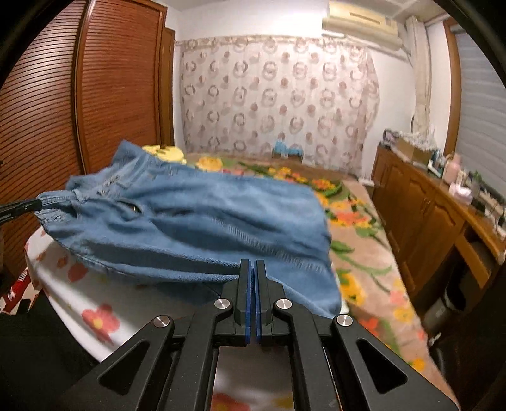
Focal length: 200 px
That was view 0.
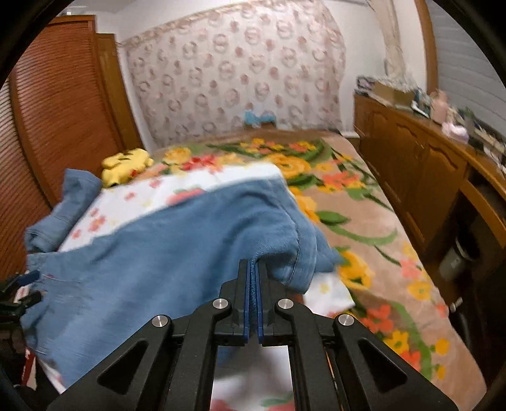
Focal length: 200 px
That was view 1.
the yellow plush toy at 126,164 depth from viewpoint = 0.89 m
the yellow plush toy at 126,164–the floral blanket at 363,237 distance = 1.12 m
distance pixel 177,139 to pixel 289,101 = 1.17 m
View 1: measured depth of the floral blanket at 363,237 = 0.47 m
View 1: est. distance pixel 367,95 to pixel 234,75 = 1.15 m
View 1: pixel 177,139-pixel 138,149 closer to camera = pixel 138,149
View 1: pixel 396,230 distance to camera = 0.47 m
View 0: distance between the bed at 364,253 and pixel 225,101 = 1.80 m
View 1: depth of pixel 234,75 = 1.41 m
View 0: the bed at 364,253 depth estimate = 0.68 m
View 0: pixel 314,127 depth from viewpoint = 1.65 m
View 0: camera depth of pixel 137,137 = 1.00 m
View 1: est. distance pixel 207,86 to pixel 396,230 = 1.81 m
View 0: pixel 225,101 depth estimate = 1.71 m
